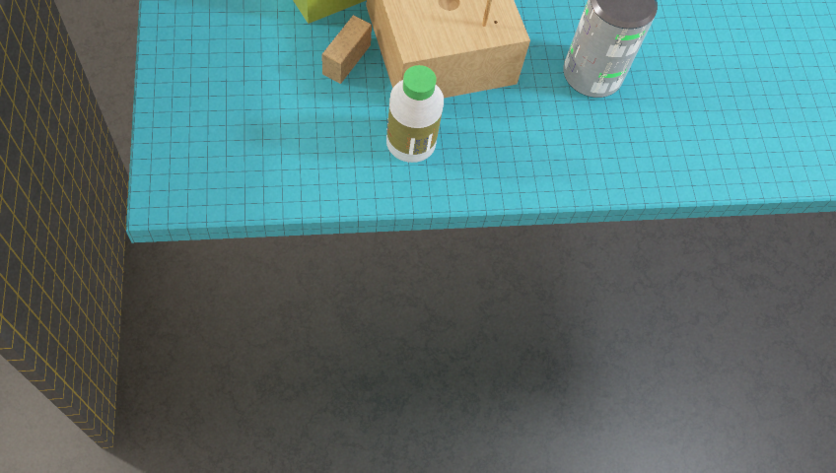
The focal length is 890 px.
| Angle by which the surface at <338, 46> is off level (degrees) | 0 |
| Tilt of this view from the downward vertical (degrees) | 26 |
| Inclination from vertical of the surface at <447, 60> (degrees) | 1 |
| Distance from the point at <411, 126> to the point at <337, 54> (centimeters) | 12.8 |
